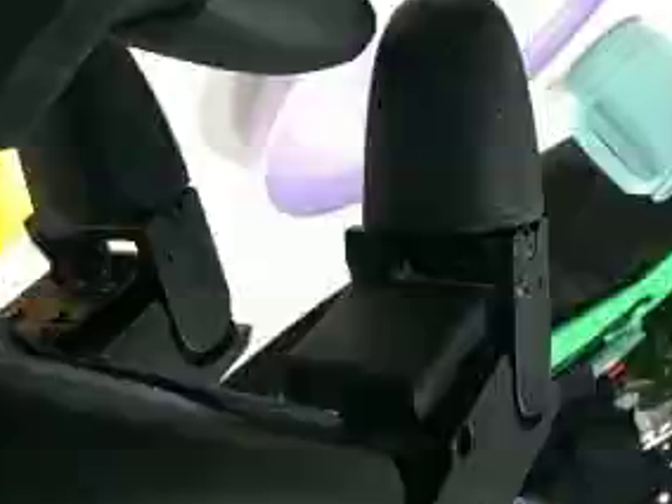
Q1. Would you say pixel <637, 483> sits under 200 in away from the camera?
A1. yes

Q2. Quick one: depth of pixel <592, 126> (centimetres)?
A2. Around 56.0 cm.

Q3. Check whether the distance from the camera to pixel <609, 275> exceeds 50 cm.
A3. yes

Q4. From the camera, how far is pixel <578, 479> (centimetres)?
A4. About 323.7 cm from the camera.

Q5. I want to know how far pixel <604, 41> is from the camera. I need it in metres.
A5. Maybe 0.551 m.

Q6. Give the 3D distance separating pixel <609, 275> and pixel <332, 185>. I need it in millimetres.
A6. Just about 720 mm.

